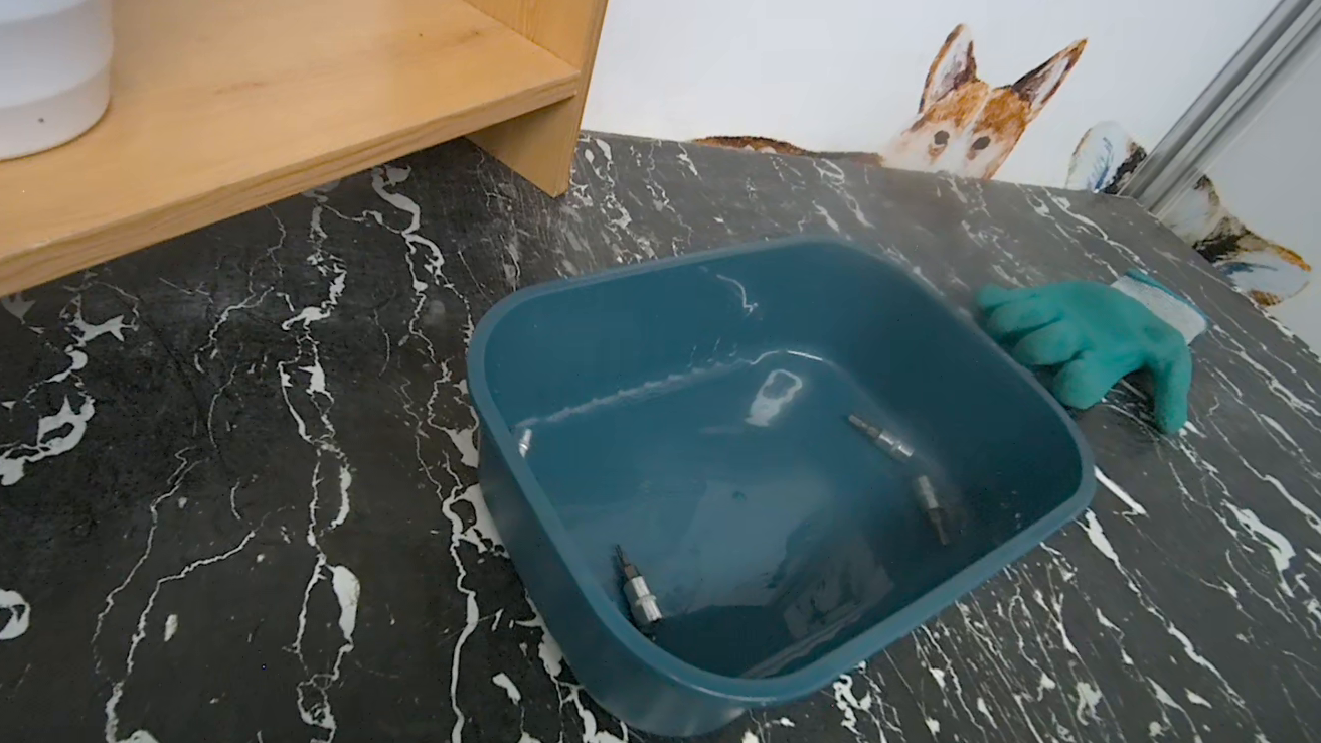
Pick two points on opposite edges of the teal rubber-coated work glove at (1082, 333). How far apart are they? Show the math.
Actual span ≈ 13.7 cm
Edge pixels: (978, 306), (1191, 363)
Span in the image = √((1191 − 978)² + (363 − 306)²) = 220 px
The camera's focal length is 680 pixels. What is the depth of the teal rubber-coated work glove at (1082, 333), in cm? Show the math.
Depth = focal length × actual span ÷ span in the image = 680 × 13.7 ÷ 220 = 42.3 cm
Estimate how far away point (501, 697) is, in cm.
22.7
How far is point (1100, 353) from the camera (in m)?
0.433
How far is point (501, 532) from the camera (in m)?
0.253
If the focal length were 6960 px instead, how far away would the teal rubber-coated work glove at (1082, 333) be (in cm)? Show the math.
Depth = focal length × actual span ÷ span in the image = 6960 × 13.7 ÷ 220 = 433.4 cm
